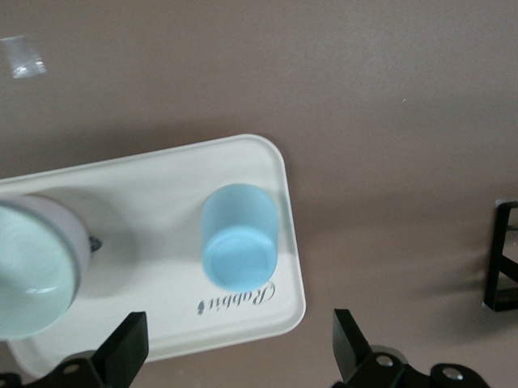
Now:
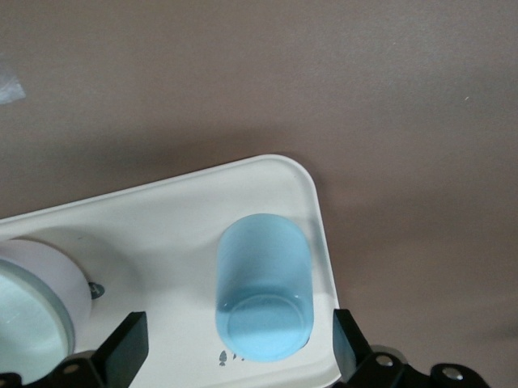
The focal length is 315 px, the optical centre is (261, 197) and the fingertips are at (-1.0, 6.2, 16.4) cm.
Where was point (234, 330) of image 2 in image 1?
[216, 263]
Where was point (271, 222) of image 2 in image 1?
[247, 190]
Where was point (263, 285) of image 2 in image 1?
[240, 230]
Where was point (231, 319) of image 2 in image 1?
[214, 254]
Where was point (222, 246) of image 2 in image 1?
[207, 206]
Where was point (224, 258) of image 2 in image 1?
[208, 214]
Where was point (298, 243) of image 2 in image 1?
[268, 207]
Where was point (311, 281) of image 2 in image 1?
[277, 240]
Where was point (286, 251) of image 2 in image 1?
[258, 211]
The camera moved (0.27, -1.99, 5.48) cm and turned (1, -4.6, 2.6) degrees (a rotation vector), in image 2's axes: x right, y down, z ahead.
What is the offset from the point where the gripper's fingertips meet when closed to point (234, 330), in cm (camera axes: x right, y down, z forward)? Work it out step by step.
In image 1: (216, 263)
Lens distortion: small
With the camera's turn undone = (216, 263) rotated by (-1, 4.6, -2.6) degrees = (245, 270)
Parallax in y = 270 - 330 = -60 px
Pixels from centre = 270 - 197 = 73 px
Depth = (focal length * move down - pixels from centre * move ahead) / parallax = (315 * (-1.99) - 73 * 5.48) / (-60) = (-626.85 - 400.04) / (-60) = -1026.89 / (-60) = 17.1 cm
Right of the camera = (x - centre x) * depth / focal length = (234 - 261) * 17.1 / 315 = -1.5 cm
Down from the camera = (y - centre y) * depth / focal length = (330 - 197) * 17.1 / 315 = 7.2 cm
Offset = (right, down, depth) - fingertips = (-1.5, 7.2, 17.1) - (-1.0, 6.2, 16.4) = (-0.5, 1.0, 0.7) cm
Would the fingertips close on that exact spot? maybe
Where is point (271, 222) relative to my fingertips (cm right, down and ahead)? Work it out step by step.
In image 1: (247, 190)
Lens distortion: small
With the camera's turn undone = (247, 190) rotated by (-1, 4.6, -2.6) degrees = (272, 196)
Parallax in y = 196 - 222 = -26 px
Pixels from centre = 196 - 197 = -1 px
Depth = (focal length * move down - pixels from centre * move ahead) / parallax = (315 * (-1.99) - (-1) * 5.48) / (-26) = (-626.85 - (-5.48)) / (-26) = -621.37 / (-26) = 23.9 cm
Right of the camera = (x - centre x) * depth / focal length = (271 - 261) * 23.9 / 315 = 0.8 cm
Down from the camera = (y - centre y) * depth / focal length = (222 - 197) * 23.9 / 315 = 1.9 cm
Offset = (right, down, depth) - fingertips = (0.8, 1.9, 23.9) - (-1.0, 6.2, 16.4) = (1.8, -4.3, 7.5) cm
Would the fingertips close on that exact spot? no
